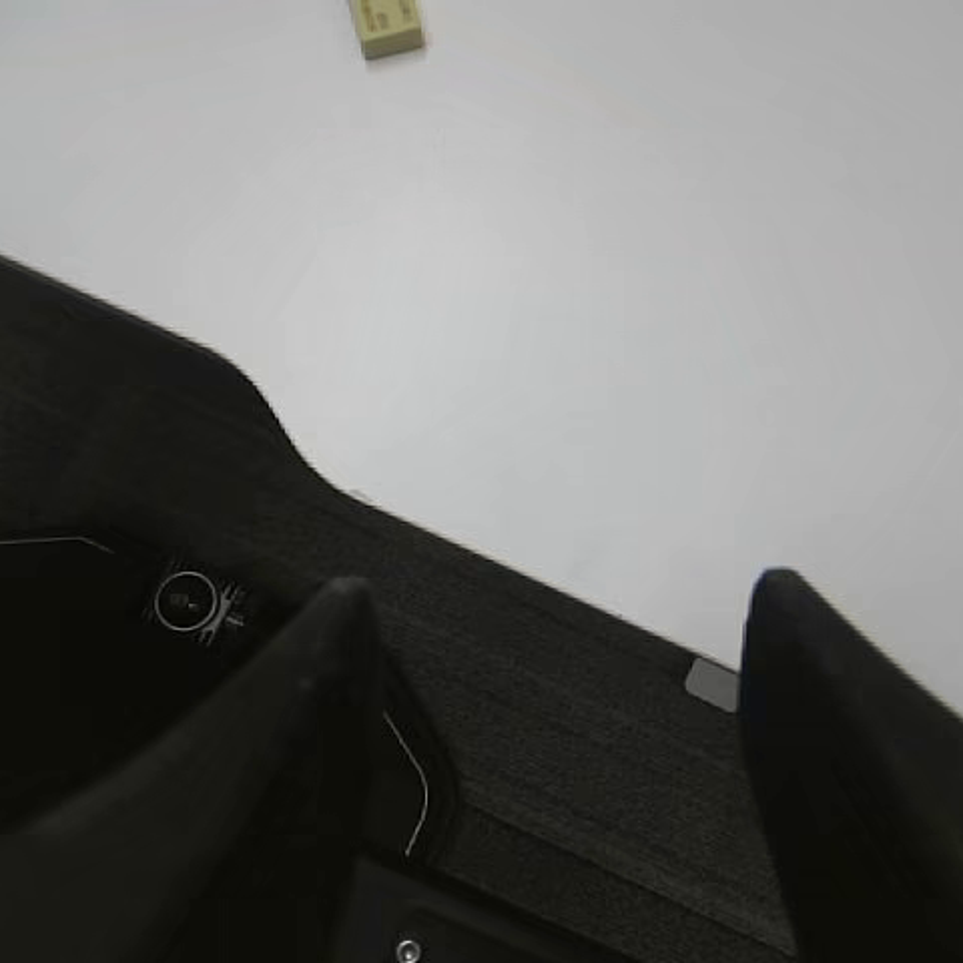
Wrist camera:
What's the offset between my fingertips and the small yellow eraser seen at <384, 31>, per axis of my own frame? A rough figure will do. Left: 6 centimeters; up: 6 centimeters; forward: 26 centimeters
